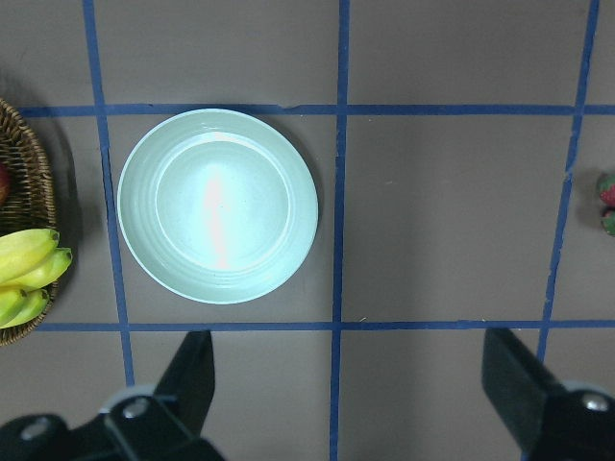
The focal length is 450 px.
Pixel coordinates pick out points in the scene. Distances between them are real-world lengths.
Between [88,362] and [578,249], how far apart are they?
564 millimetres

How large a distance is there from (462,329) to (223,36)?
40.3 cm

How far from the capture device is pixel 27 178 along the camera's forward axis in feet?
1.488

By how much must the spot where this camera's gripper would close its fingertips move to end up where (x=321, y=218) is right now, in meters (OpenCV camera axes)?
(-0.005, -0.050, 0.317)

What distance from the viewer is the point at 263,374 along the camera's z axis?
0.524m

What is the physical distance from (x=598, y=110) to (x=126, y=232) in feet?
1.612

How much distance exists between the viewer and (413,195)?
47.2cm

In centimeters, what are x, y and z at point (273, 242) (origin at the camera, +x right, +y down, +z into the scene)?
(-4.4, 1.4, 47.3)

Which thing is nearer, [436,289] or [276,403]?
[436,289]

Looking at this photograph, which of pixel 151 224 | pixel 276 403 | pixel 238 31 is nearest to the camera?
pixel 238 31

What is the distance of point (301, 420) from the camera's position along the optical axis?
1.775 feet

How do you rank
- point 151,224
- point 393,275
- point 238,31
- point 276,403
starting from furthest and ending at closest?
1. point 276,403
2. point 393,275
3. point 151,224
4. point 238,31

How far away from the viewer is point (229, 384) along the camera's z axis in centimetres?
52.7

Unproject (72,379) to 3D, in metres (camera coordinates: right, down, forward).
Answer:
(-0.283, 0.176, 0.523)

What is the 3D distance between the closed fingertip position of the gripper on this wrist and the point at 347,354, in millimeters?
376

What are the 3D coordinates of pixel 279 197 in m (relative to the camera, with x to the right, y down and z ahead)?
(-0.037, -0.032, 0.463)

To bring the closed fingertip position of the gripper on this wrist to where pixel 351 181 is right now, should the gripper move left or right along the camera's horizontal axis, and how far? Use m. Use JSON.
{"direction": "right", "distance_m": 0.026}

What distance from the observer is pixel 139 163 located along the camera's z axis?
1.446 feet

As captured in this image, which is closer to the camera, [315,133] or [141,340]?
[315,133]

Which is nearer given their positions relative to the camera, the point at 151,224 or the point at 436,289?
the point at 151,224

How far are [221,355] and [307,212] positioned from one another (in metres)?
0.200

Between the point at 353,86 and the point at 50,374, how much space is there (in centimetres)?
47.0

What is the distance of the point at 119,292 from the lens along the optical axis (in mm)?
495

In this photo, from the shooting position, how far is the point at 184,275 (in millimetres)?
475

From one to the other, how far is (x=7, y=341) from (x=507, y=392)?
1.684 ft

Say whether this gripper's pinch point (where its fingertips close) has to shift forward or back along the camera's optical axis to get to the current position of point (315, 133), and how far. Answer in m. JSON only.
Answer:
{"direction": "forward", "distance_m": 0.295}

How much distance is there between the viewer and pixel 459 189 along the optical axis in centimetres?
47.1
